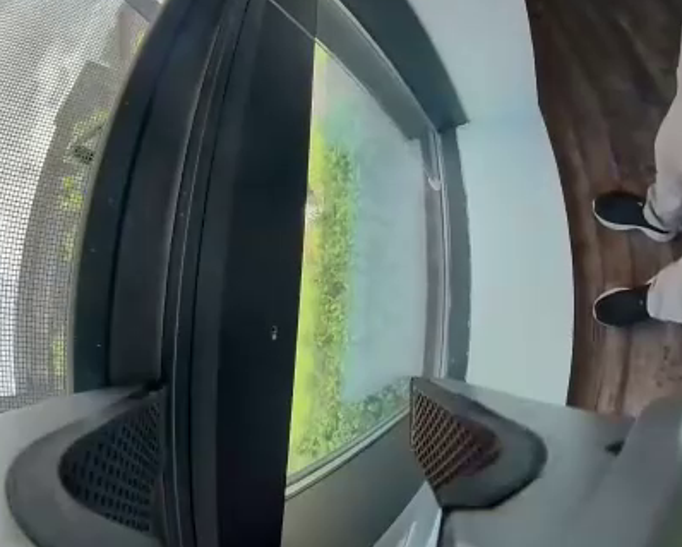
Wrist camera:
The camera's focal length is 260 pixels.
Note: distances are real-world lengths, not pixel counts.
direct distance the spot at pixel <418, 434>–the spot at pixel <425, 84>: 34 inches
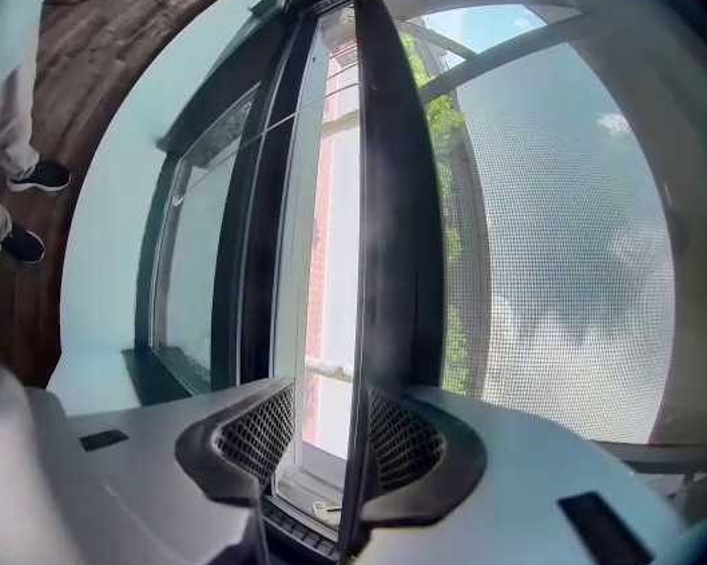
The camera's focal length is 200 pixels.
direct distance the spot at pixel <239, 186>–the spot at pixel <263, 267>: 4 inches
